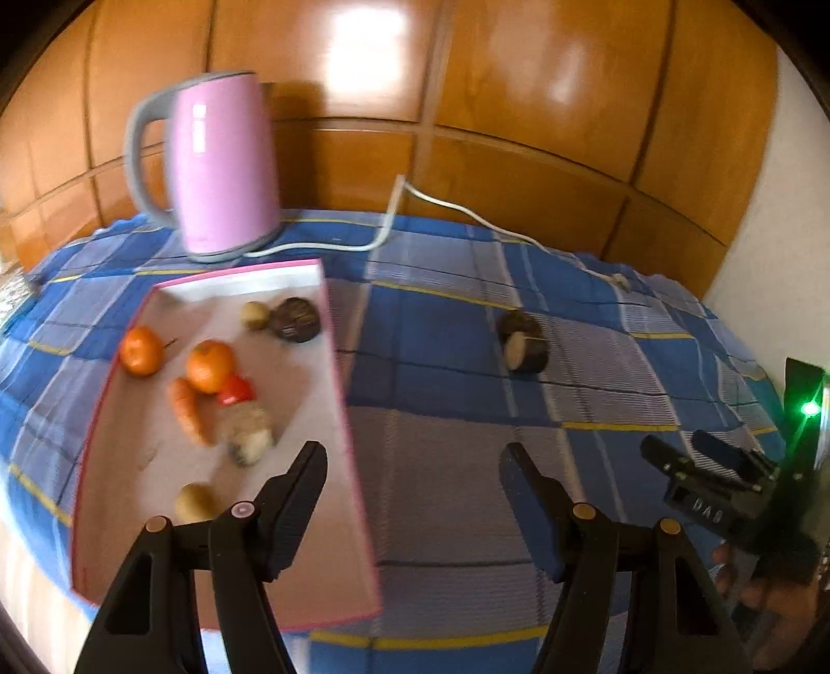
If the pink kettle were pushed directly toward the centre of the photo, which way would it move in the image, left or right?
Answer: right
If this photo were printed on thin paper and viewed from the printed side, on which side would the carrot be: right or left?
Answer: left
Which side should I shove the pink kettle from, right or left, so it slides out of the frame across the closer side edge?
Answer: right
